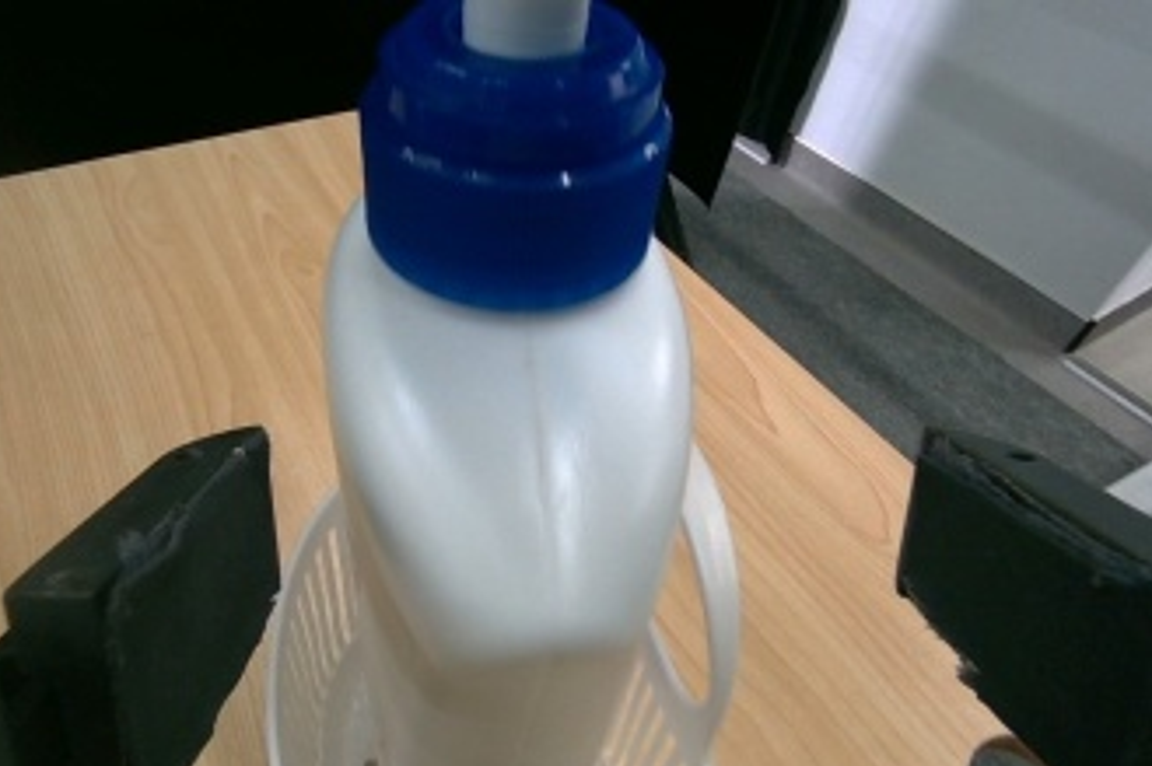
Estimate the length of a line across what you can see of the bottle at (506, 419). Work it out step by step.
Actual size ≈ 4.3 cm
Endpoints: (334, 419), (688, 419)
Size in the image = 688 - 334 = 354 px
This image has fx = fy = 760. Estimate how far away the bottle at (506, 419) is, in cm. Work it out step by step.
Distance from the camera = focal length · actual size / size in the image = 760 · 4.3 / 354 = 9.2 cm
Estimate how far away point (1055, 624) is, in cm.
7.2
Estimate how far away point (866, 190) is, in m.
1.528
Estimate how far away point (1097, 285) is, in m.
1.272
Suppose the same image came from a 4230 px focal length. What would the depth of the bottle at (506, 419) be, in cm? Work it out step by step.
Distance from the camera = focal length · actual size / size in the image = 4230 · 4.3 / 354 = 51.4 cm
